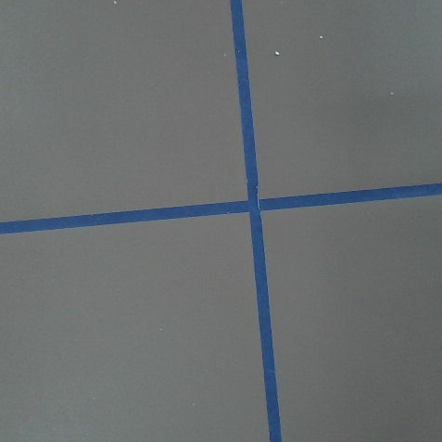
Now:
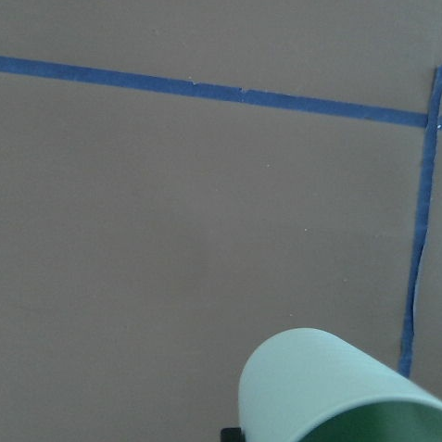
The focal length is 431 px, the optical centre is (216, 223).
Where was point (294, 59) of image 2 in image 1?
out of view
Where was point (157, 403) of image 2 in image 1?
out of view
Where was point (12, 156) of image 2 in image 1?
[410, 258]
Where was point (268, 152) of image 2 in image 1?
out of view
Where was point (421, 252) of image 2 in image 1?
out of view
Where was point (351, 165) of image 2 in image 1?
out of view
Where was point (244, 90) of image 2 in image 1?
out of view
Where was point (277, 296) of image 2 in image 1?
out of view
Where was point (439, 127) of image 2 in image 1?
out of view
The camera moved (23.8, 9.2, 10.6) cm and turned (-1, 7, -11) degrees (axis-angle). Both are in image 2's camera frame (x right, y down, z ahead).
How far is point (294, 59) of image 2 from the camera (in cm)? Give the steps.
Match in image 1: out of view, so can't triangulate
Estimated depth ~ 28.8 cm
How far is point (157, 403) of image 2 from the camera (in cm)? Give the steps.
Match in image 1: out of view, so can't triangulate
Estimated depth ~ 28.3 cm
